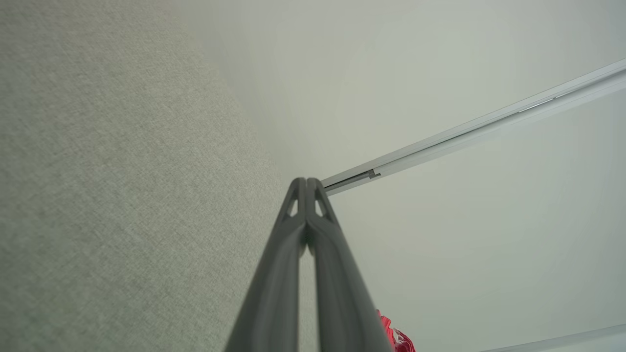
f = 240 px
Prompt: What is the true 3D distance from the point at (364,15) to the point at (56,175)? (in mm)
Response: 635 mm

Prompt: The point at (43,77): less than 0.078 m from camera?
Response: No

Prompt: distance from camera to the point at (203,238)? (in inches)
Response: 8 in

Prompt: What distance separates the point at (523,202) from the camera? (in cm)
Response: 72 cm

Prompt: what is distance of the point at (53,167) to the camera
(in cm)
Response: 14 cm

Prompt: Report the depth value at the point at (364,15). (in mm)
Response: 572 mm

